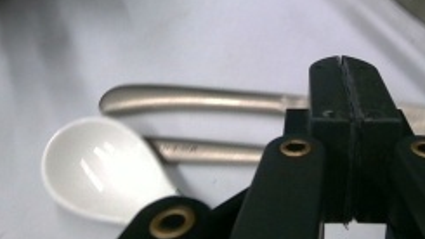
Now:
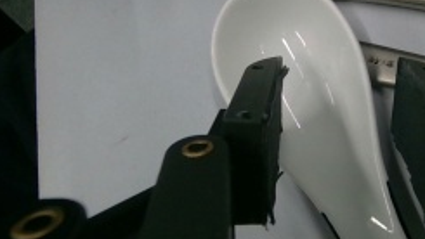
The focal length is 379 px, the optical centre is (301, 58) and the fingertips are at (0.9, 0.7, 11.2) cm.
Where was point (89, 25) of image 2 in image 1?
out of view
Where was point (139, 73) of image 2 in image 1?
[15, 185]
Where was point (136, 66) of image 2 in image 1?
[12, 181]
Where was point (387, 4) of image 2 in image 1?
[178, 109]
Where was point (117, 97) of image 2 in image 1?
out of view
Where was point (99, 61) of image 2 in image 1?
out of view
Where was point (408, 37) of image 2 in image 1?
[189, 128]
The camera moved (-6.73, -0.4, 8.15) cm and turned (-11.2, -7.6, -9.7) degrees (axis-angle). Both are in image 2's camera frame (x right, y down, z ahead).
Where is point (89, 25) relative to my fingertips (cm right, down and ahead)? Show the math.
In image 1: out of view, so can't triangulate
Estimated depth ≈ 15.3 cm
Right of the camera ≈ -8.7 cm
Down from the camera ≈ -1.4 cm
From the fingertips = (right, down, depth) − fingertips = (-8.7, -1.4, 15.3) − (0.9, 0.7, 11.2) = (-9.6, -2.1, 4.1) cm
If I closed now, would that point be between the fingertips? no
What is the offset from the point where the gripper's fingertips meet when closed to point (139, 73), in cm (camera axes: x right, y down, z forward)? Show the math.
In image 1: (15, 185)
Lens distortion: small
Corrected for the turn = (15, 185) rotated by (11.2, 7.6, 9.7) degrees = (85, 60)
Shift in x = 85 − 139 = -54 px
Pixels from centre = 85 − 301 = -216 px
Depth = (focal length × move right − pixels from centre × move ahead) / shift = (379 × (-6.73) − (-216) × 8.15) / (-54) = (-2550.67 − (-1760.4)) / (-54) = -790.27 / (-54) = 14.6 cm
Right of the camera = (x − centre x) × depth / focal length = (139 − 301) × 14.6 / 379 = -6.2 cm
Down from the camera = (y − centre y) × depth / focal length = (73 − 58) × 14.6 / 379 = 0.6 cm
From the fingertips = (right, down, depth) − fingertips = (-6.2, 0.6, 14.6) − (0.9, 0.7, 11.2) = (-7.1, -0.1, 3.4) cm
If I closed now, would that point be between the fingertips? no
